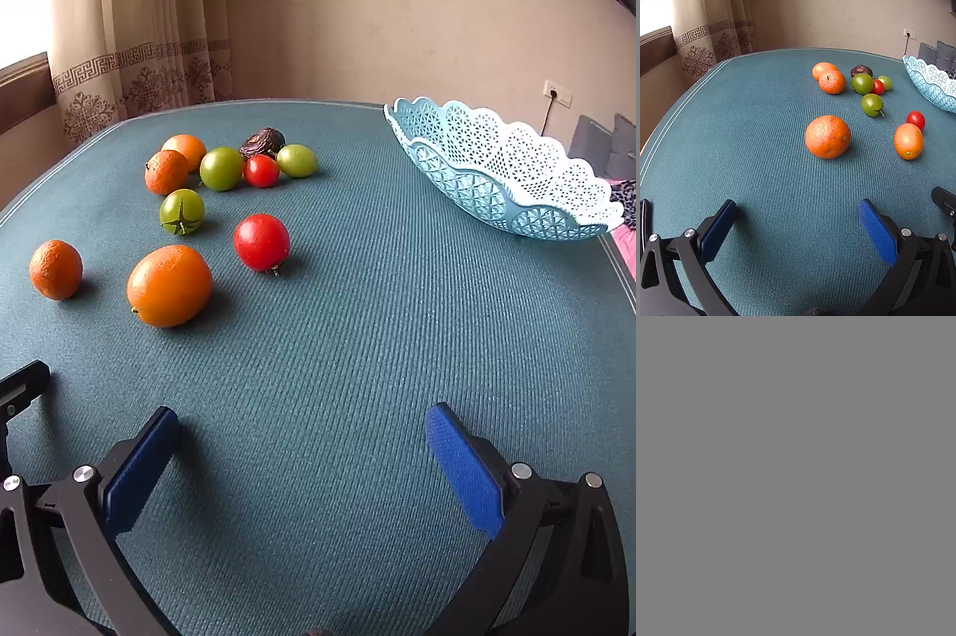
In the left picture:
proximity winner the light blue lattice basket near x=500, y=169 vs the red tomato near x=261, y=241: The red tomato.
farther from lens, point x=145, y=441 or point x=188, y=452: Point x=188, y=452.
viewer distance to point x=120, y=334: 129 millimeters.
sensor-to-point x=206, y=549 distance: 78 millimeters.
